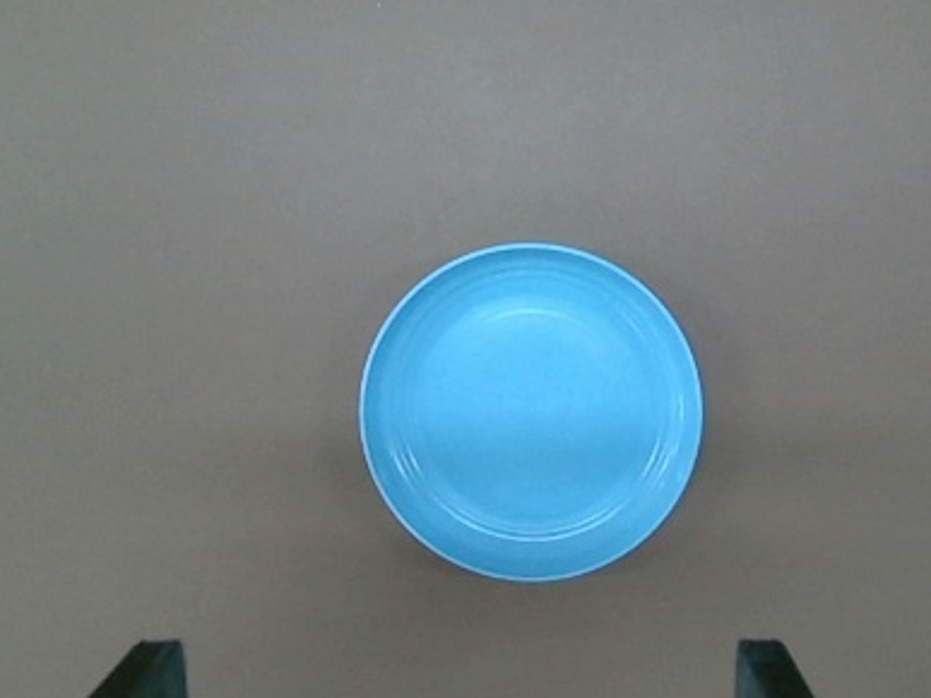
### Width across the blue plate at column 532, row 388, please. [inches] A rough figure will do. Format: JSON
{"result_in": 8}

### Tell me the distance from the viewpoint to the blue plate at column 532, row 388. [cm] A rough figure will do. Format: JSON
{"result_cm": 56}

